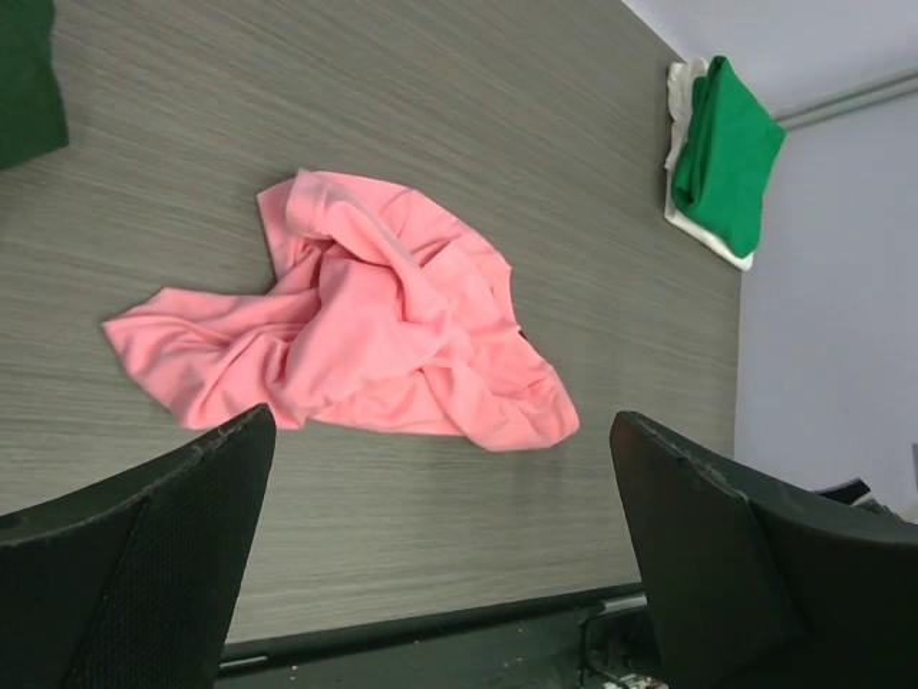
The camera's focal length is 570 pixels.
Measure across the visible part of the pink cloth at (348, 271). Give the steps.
Real size ≈ 18.8 cm
Endpoints: (337, 422), (355, 177)
Size in the image = √((355 − 337)² + (422 − 177)²) = 246 px
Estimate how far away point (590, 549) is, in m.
0.613
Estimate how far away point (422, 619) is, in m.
0.471
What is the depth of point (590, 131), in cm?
63.7
